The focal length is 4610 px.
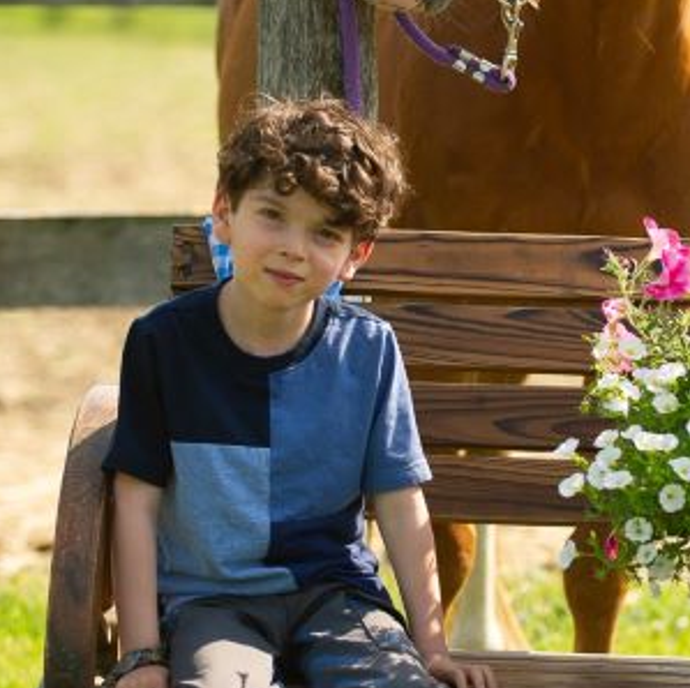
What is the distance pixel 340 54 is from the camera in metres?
6.96

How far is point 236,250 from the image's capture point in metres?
5.97

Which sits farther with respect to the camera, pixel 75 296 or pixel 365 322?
pixel 75 296

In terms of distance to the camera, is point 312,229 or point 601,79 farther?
point 601,79

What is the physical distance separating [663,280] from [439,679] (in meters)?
0.61

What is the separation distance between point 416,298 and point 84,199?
56.6ft

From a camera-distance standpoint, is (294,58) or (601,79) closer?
(294,58)

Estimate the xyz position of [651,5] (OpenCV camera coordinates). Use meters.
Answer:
(0.54, -0.60, 8.12)

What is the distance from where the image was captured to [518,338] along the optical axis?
6727mm

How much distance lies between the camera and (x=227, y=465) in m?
6.00

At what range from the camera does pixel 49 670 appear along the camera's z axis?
562 cm

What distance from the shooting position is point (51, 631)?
566 cm

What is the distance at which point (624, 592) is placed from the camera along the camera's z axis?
27.3ft

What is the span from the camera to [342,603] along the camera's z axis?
6068mm

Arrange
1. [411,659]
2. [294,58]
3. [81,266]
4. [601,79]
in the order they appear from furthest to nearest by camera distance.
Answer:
[81,266] > [601,79] > [294,58] > [411,659]

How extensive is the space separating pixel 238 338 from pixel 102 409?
0.28 meters

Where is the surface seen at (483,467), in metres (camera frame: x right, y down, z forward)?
(0.20, 0.18, 6.82)

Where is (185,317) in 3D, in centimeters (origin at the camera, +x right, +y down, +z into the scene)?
(-21, -4, 609)

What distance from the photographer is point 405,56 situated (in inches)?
337

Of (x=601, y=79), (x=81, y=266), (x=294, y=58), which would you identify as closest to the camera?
(x=294, y=58)

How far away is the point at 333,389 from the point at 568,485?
37 cm

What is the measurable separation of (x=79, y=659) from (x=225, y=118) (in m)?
4.71

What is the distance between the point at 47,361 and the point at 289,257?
1081cm
